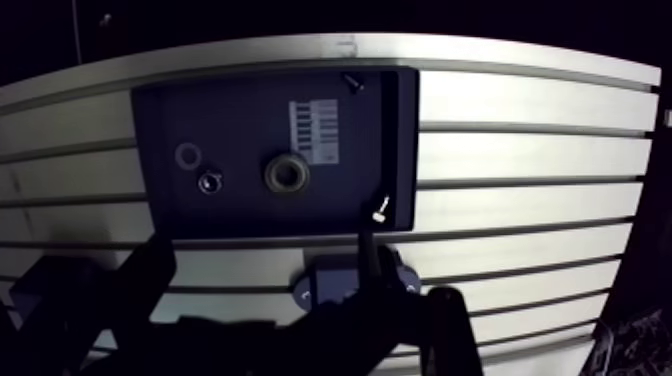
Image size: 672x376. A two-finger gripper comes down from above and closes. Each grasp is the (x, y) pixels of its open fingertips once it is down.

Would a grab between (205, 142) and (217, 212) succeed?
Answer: Yes

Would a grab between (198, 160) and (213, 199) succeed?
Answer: Yes

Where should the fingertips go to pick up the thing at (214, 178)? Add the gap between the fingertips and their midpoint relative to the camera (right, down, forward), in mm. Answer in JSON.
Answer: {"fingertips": [[191, 161], [232, 193]], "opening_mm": 42, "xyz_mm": [-96, -17, 297]}

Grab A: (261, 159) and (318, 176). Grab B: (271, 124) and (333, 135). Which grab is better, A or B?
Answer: A

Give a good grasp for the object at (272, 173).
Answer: [[254, 163], [322, 180]]

